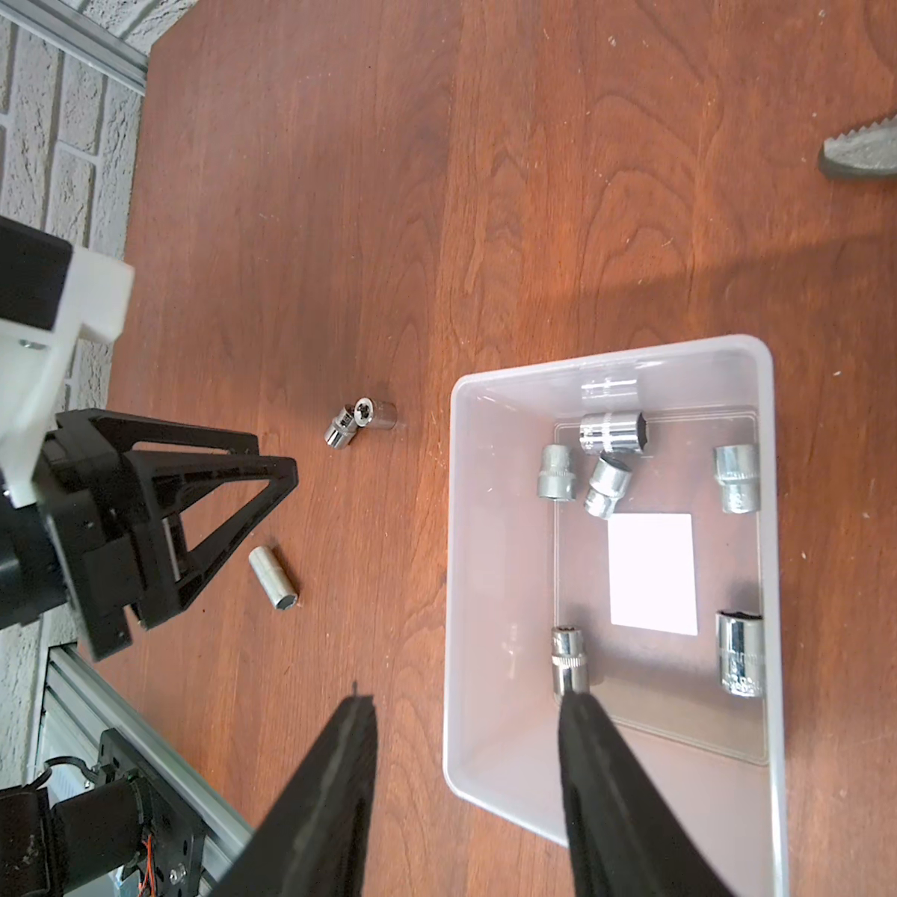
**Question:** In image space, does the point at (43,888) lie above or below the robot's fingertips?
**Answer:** Below.

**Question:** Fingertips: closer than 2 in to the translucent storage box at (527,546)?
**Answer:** No.

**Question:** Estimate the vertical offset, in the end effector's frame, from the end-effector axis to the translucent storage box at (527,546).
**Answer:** Down by 2.2 in.

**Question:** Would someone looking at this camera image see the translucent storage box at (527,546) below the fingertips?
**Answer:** No.

